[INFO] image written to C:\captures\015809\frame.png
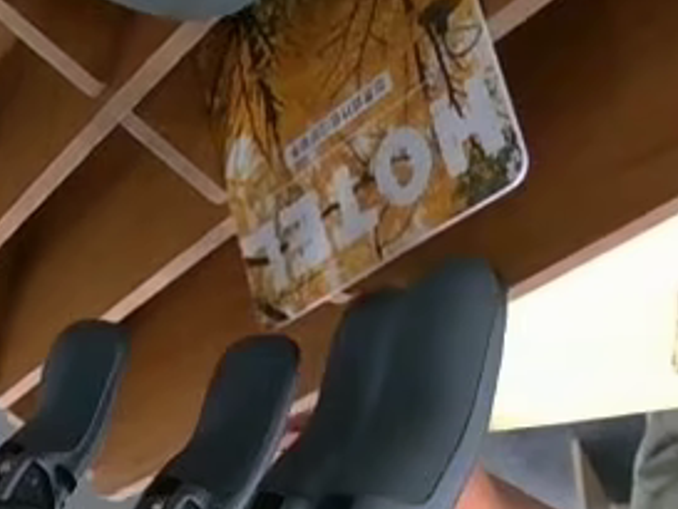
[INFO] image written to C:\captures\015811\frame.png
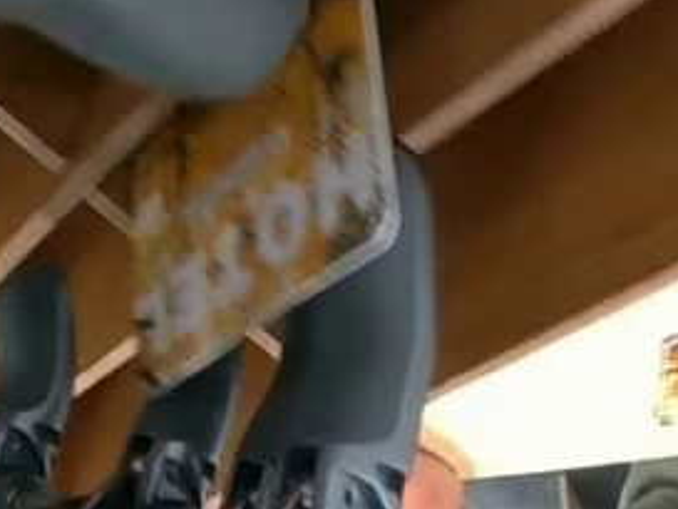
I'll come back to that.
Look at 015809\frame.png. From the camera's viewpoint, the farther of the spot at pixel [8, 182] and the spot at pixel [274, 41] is the spot at pixel [8, 182].
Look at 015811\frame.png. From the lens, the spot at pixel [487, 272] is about 16.4 centimetres away.
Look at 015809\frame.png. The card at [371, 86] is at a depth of 14.8 centimetres.
